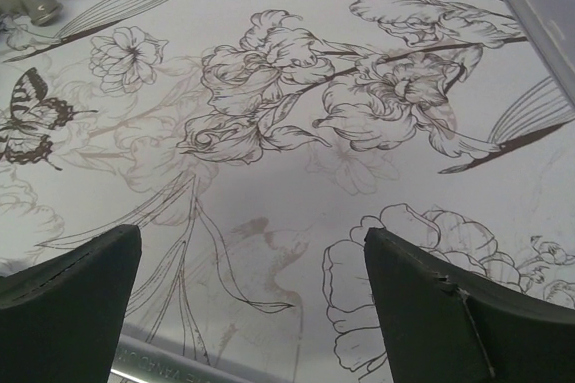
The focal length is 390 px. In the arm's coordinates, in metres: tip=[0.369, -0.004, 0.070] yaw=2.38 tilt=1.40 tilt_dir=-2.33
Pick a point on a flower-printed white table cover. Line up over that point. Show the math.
Flower-printed white table cover: at (258, 105)
Going straight down, the gripper lands at: (245, 283)
Error right in the picture ≈ 0.007 m
Error up in the picture ≈ 0.116 m
Picture right, in the arm's axes = (cos(yaw), sin(yaw)) = (cos(2.38), sin(2.38)) = (-0.724, 0.690)
Picture up, in the arm's axes = (-sin(yaw), cos(yaw)) = (-0.690, -0.724)
Move = error right * picture right + error up * picture up = 0.007 * (-0.724, 0.690) + 0.116 * (-0.690, -0.724) = (-0.085, -0.079) m
Target = tip + move = (0.369, -0.004) + (-0.085, -0.079) = (0.284, -0.083) m
Length of the move = sqrt((-0.085)^2 + (-0.079)^2) = 0.116 m
Lined up to begin with (within 0.02 m)? 0.116 >= 0.02, so no
